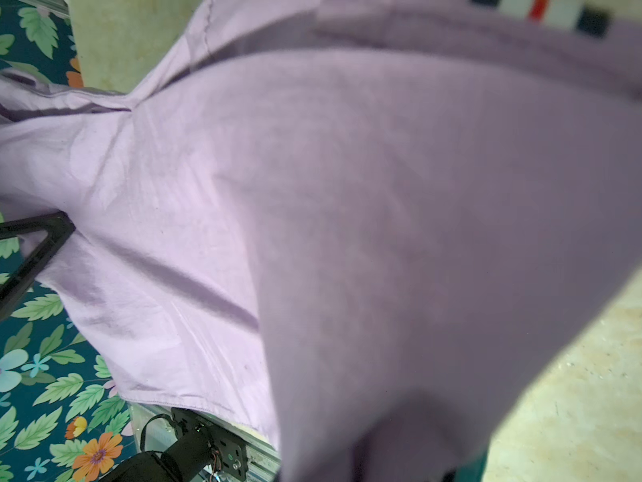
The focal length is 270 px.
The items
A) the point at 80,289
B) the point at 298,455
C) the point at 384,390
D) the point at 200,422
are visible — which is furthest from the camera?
the point at 200,422

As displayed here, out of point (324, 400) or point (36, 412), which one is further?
point (36, 412)

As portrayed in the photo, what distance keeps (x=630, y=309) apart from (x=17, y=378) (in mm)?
914

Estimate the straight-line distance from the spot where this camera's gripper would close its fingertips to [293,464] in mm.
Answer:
102

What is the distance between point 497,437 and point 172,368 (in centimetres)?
29.7

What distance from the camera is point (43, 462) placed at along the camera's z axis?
598 mm

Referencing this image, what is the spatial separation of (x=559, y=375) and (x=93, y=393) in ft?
2.86

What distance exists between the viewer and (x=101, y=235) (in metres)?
0.21

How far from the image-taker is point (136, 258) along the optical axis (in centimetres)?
19.5

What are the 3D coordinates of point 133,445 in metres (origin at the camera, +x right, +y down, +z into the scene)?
(-0.475, 0.485, 0.727)

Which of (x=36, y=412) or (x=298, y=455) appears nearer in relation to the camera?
(x=298, y=455)

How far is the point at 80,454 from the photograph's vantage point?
25.41 inches

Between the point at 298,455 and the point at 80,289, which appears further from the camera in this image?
the point at 80,289

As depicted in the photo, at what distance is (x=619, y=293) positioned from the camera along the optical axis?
17.8 cm

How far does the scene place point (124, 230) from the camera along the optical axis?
0.20 metres

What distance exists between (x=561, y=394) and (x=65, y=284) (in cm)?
40.5

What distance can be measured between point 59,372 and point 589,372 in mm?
880

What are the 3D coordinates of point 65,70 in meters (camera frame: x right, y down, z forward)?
(-0.502, -0.312, 0.560)

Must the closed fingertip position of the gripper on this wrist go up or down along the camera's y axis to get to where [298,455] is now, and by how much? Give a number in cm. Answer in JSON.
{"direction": "down", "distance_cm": 7.0}

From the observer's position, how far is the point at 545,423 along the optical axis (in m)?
0.22

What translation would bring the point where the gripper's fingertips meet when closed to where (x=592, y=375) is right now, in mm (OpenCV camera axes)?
(202, 47, 99)

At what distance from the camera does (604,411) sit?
0.20 meters

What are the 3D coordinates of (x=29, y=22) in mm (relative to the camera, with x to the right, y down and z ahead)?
(-533, -372, 525)

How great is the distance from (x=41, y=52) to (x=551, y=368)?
35.21 inches

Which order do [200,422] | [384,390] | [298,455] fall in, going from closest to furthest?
[384,390] < [298,455] < [200,422]

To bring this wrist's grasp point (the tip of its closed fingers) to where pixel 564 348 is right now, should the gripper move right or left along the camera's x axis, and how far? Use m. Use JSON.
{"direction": "right", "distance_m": 0.168}

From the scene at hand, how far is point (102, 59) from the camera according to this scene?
47.2 cm
